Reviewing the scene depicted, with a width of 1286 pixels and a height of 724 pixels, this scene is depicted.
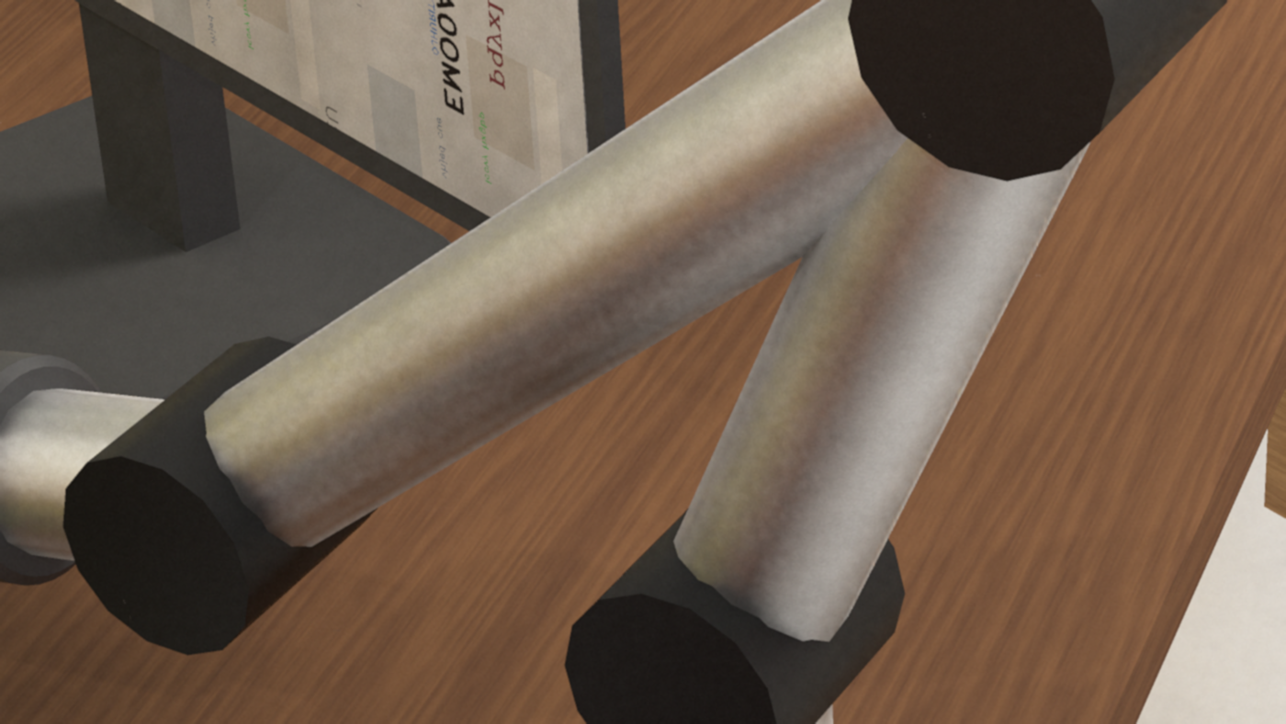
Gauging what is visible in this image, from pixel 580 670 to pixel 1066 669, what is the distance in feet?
0.87

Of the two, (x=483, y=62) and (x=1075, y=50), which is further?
(x=483, y=62)

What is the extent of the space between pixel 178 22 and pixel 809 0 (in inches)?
14.03

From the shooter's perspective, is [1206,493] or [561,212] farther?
[1206,493]

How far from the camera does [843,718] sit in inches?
45.21

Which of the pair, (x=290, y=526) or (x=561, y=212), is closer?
(x=561, y=212)

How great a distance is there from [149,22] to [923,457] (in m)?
0.52

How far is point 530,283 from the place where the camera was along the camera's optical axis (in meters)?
0.90

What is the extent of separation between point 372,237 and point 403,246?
15mm

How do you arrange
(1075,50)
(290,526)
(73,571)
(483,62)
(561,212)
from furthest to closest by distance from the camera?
(73,571) → (483,62) → (290,526) → (561,212) → (1075,50)

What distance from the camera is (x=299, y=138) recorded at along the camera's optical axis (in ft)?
4.89

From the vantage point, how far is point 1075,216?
140.7 centimetres

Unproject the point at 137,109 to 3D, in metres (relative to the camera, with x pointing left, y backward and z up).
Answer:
(0.190, -1.384, 0.095)

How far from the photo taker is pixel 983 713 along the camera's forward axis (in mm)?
1147

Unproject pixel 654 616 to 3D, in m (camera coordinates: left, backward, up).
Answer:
(-0.003, -0.923, -0.064)

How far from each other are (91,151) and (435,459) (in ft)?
1.80

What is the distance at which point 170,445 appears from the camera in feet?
3.26

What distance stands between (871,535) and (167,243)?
0.56m

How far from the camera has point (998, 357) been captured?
4.342ft

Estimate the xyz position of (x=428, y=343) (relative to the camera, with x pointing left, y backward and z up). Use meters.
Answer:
(0.054, -0.928, 0.005)

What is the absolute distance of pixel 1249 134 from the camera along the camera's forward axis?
145.5cm

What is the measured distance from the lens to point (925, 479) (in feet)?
4.13

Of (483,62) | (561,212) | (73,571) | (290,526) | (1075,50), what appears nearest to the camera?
(1075,50)
